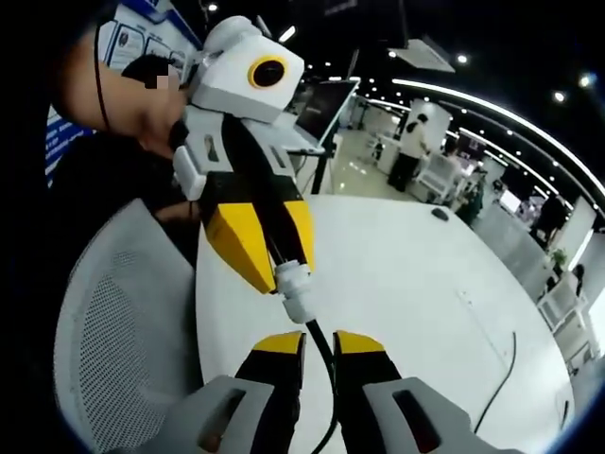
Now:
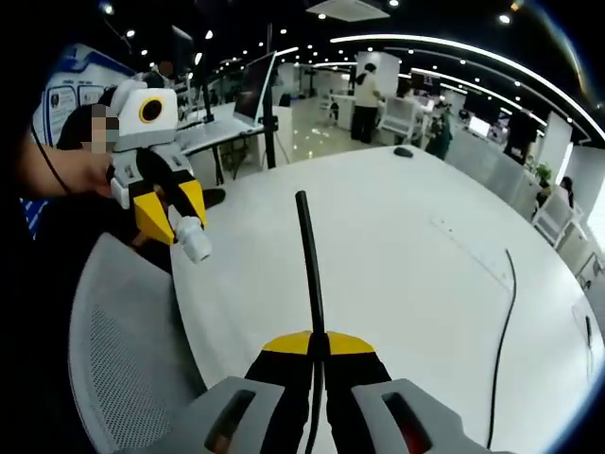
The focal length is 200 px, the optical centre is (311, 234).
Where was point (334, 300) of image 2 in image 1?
hidden
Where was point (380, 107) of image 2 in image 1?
[422, 160]
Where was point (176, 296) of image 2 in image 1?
[195, 296]
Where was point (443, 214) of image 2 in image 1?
[465, 285]
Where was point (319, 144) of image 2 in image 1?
[354, 179]
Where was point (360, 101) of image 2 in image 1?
[405, 149]
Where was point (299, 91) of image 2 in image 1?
[348, 121]
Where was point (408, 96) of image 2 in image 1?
[452, 156]
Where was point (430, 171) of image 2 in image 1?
[462, 240]
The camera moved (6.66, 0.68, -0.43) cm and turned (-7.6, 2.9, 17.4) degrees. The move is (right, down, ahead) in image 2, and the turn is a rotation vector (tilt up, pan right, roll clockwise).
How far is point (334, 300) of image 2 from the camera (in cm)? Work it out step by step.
Same point in image 1: hidden, so can't triangulate
Depth ≈ 29.9 cm
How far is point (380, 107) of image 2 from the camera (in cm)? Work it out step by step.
Same point in image 1: (422, 160)
Lens distortion: too large to triangulate
Depth ≈ 275.2 cm
